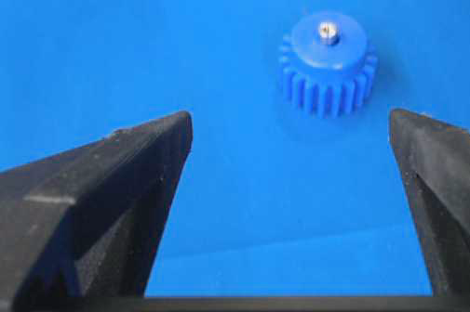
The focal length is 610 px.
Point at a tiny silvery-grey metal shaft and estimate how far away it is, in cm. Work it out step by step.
Position in the image: (328, 28)
Edge pixels: (328, 21), (328, 45)
Apparent size = 45 − 21 = 24 px
Physical size ≈ 1.6 cm
Distance from the camera = focal length × physical size ÷ apparent size = 610 × 1.6 ÷ 24 = 40.7 cm
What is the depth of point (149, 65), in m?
0.42
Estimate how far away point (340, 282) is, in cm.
32.9
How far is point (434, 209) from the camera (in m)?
0.13
